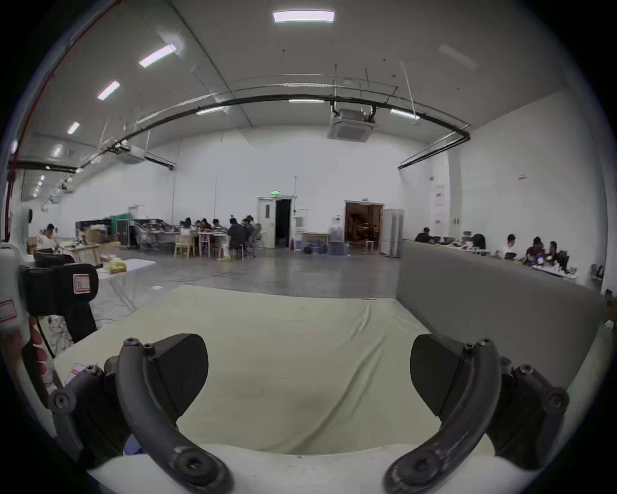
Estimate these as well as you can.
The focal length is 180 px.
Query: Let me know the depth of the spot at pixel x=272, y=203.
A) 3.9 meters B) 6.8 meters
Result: B
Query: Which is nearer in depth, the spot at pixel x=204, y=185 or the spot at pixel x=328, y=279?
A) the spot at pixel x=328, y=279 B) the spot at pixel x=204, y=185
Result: A
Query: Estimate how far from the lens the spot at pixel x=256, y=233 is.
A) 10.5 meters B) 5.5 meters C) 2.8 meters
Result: B
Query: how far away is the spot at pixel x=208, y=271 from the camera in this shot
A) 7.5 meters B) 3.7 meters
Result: B
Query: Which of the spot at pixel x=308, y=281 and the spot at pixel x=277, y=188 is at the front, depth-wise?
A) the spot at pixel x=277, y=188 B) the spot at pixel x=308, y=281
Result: B
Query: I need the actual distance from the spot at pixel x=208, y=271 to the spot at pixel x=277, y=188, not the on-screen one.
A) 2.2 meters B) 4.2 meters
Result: B
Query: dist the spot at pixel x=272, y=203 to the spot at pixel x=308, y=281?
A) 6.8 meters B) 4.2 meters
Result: B
